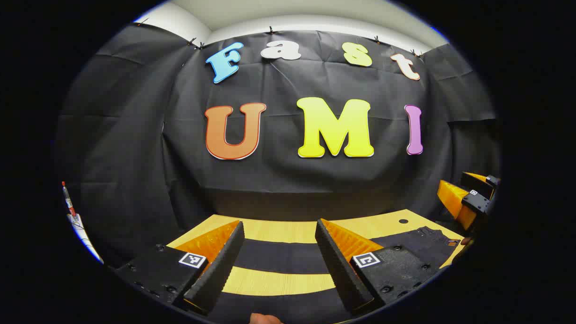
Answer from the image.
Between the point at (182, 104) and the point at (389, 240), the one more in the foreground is the point at (389, 240).
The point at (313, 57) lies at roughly 60 cm from the camera.
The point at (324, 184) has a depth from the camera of 58 cm.
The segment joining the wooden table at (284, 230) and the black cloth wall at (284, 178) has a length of 24 cm.
